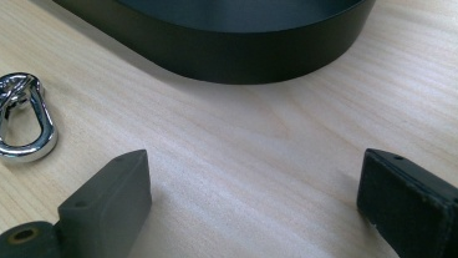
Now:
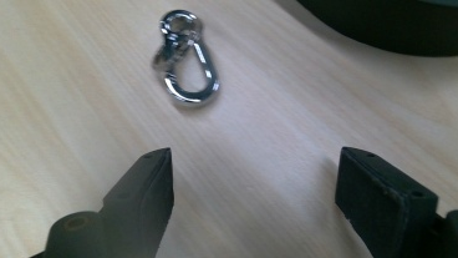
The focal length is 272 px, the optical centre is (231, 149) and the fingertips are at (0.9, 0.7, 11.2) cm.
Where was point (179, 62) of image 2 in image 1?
[15, 120]
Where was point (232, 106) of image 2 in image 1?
[71, 155]
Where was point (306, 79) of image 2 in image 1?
[150, 118]
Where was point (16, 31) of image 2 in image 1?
out of view
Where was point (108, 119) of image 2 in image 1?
out of view
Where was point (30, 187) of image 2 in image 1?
out of view
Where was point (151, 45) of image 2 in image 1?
out of view
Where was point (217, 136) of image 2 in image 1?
[52, 189]
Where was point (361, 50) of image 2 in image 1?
[200, 86]
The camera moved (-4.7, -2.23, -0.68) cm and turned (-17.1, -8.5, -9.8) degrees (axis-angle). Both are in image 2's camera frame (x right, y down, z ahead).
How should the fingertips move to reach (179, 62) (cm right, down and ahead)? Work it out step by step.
Same point in image 1: (15, 120)
Lens distortion: small
With the camera's turn undone = (15, 120) rotated by (17.1, 8.5, 9.8) degrees = (72, 6)
Disparity in x = 72 - 179 = -107 px
Pixels from centre = 72 - 231 = -159 px
Depth = (focal length * move right - pixels from centre * move ahead) / disparity = (272 * (-4.7) - (-159) * (-0.68)) / (-107) = (-1278.4 - 108.12) / (-107) = -1386.52 / (-107) = 13.0 cm
Right of the camera = (x - centre x) * depth / focal length = (179 - 231) * 13.0 / 272 = -2.5 cm
Down from the camera = (y - centre y) * depth / focal length = (62 - 149) * 13.0 / 272 = -4.2 cm
From the fingertips = (right, down, depth) - fingertips = (-2.5, -4.2, 13.0) - (0.9, 0.7, 11.2) = (-3.4, -4.9, 1.8) cm
Between the fingers? no
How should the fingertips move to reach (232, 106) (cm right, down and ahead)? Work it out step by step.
Same point in image 1: (71, 155)
Lens distortion: small
With the camera's turn undone = (71, 155) rotated by (17.1, 8.5, 9.8) degrees = (123, 51)
Disparity in x = 123 - 232 = -109 px
Pixels from centre = 123 - 231 = -108 px
Depth = (focal length * move right - pixels from centre * move ahead) / disparity = (272 * (-4.7) - (-108) * (-0.68)) / (-109) = (-1278.4 - 73.44) / (-109) = -1351.84 / (-109) = 12.4 cm
Right of the camera = (x - centre x) * depth / focal length = (232 - 231) * 12.4 / 272 = 0.0 cm
Down from the camera = (y - centre y) * depth / focal length = (106 - 149) * 12.4 / 272 = -2.0 cm
From the fingertips = (right, down, depth) - fingertips = (0.0, -2.0, 12.4) - (0.9, 0.7, 11.2) = (-0.9, -2.7, 1.2) cm
Between the fingers? no
